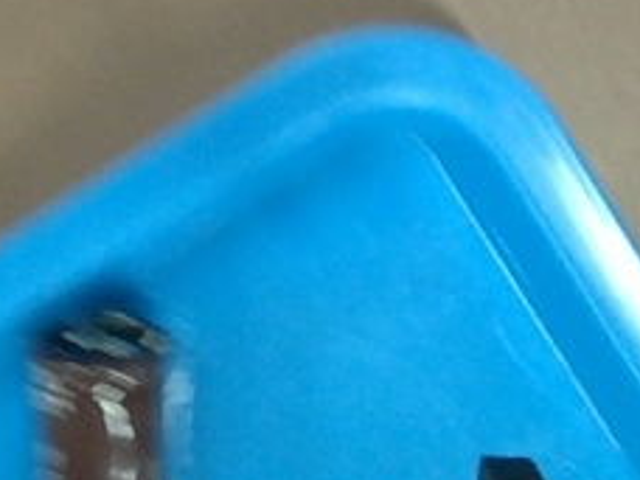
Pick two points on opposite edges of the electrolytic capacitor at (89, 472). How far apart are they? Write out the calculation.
Actual span: about 2.5 cm
Opposite edges: (43, 472), (164, 472)
Span in the image = 164 - 43 = 121 px
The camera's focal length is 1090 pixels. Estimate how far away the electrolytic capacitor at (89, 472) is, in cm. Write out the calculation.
Depth = focal length * actual span / span in the image = 1090 * 2.5 / 121 = 22.5 cm
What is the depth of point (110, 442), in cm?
22.3
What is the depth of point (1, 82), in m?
0.24
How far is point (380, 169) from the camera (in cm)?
23.7
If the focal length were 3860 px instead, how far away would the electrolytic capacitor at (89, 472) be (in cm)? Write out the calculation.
Depth = focal length * actual span / span in the image = 3860 * 2.5 / 121 = 79.8 cm
